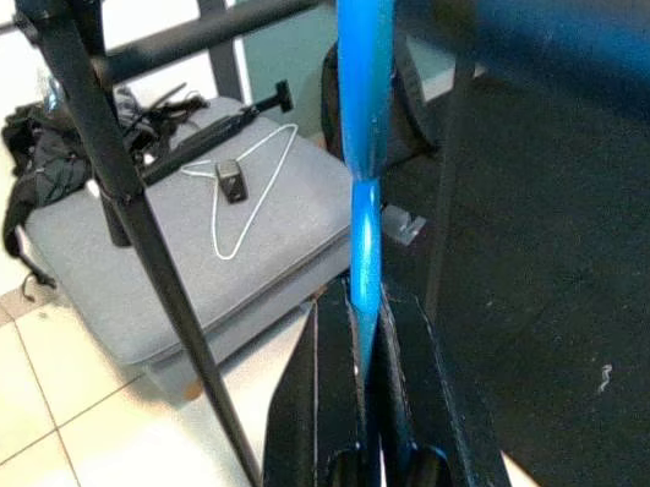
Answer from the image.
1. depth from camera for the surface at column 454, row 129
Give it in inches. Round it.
20
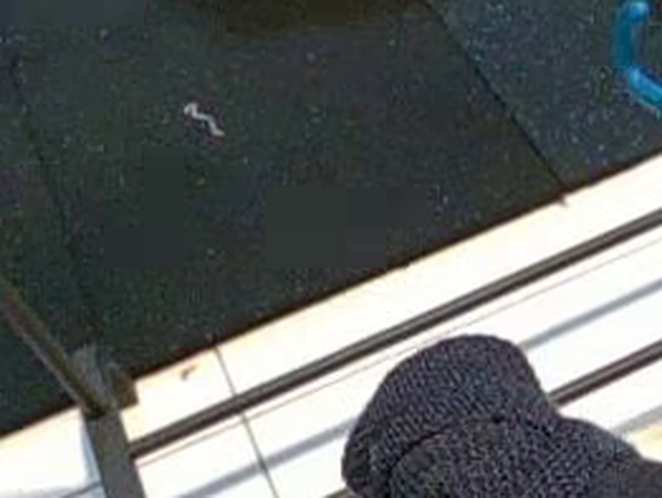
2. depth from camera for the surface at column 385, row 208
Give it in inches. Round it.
40
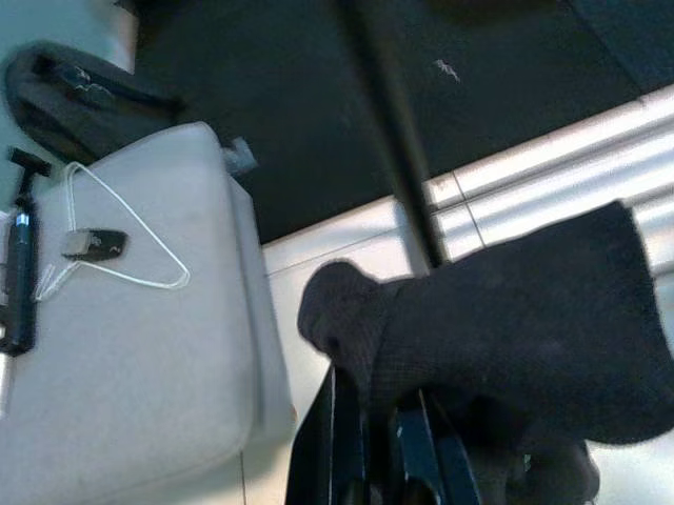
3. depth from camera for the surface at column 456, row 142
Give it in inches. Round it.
36
